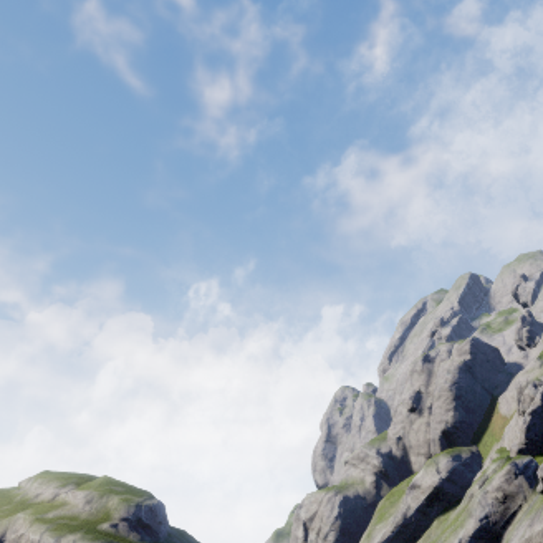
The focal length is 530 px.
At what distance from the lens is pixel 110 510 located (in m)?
59.8

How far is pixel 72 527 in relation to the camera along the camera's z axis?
184 feet

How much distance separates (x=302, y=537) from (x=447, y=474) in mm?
22155

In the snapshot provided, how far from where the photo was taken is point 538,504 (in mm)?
35660

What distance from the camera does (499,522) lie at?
4367 cm

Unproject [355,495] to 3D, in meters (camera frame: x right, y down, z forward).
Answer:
(12.12, 31.97, 70.71)

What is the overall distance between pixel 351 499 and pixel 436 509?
12.4m

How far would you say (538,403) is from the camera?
55.7 metres

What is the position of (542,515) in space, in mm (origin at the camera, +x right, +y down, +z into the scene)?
(18436, 16544, 32167)

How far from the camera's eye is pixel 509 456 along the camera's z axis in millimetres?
51161

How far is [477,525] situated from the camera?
142ft

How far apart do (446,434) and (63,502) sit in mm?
51278

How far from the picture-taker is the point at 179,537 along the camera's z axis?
6627 centimetres

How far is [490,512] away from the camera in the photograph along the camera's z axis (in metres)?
44.1

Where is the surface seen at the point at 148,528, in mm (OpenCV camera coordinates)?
(-13855, 29814, 59479)
